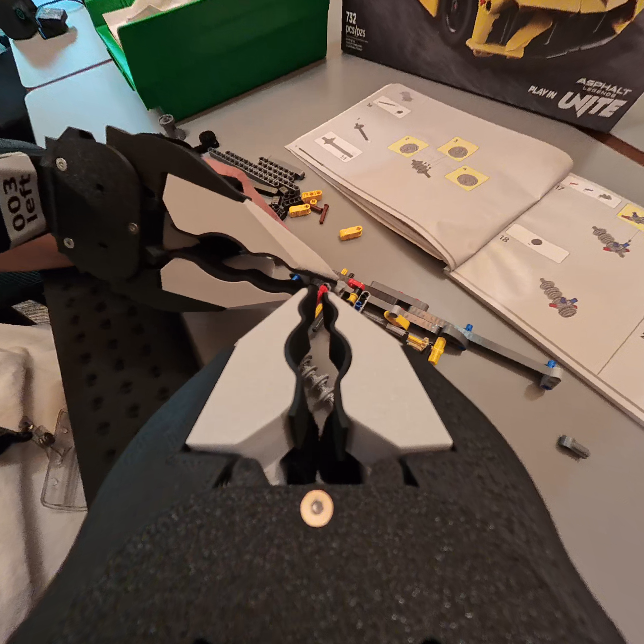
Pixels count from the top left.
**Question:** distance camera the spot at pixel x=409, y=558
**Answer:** 4.4 centimeters.

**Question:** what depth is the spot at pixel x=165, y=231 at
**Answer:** 16.3 centimeters.

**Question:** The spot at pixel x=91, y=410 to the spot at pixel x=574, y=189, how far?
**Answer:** 48.8 centimeters.

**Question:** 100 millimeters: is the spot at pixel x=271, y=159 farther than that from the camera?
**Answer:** Yep.

